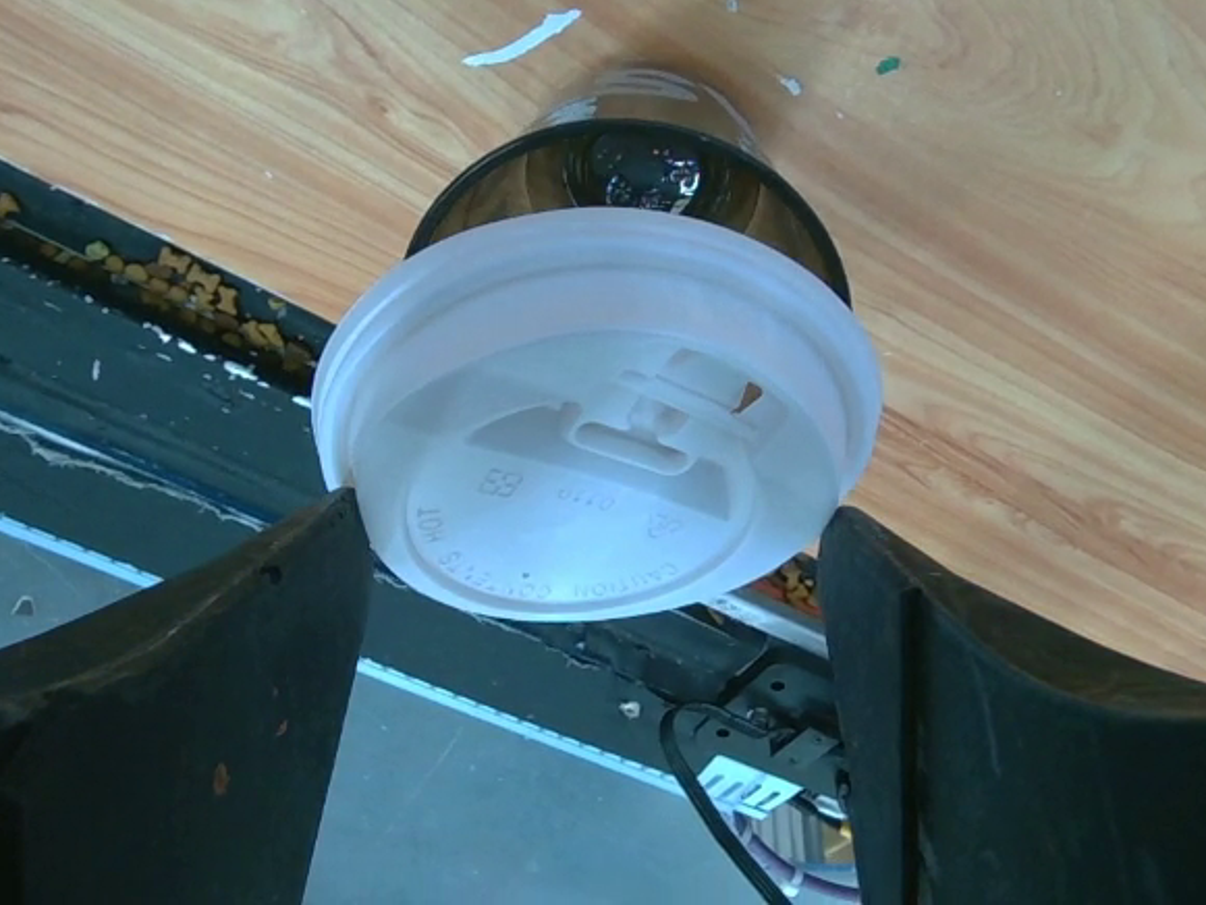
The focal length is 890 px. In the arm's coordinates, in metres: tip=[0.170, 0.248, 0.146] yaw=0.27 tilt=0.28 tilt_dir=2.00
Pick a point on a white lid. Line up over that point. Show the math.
White lid: at (586, 480)
Going straight down, the gripper lands at: (595, 509)
Offset right in the image ~ 0.001 m
Offset up in the image ~ 0.013 m
Image right, in the arm's axes = (cos(yaw), sin(yaw)) = (cos(0.27), sin(0.27)) = (0.964, 0.267)
Image up, in the arm's axes = (-sin(yaw), cos(yaw)) = (-0.267, 0.964)
Move = offset right * image right + offset up * image up = 0.001 * (0.964, 0.267) + 0.013 * (-0.267, 0.964) = (-0.003, 0.013) m
New position = tip + move = (0.170, 0.248) + (-0.003, 0.013) = (0.167, 0.261) m
Length of the move = sqrt((-0.003)**2 + 0.013**2) = 0.013 m
Lined up already (within 0.02 m)? 0.013 < 0.02, so yes
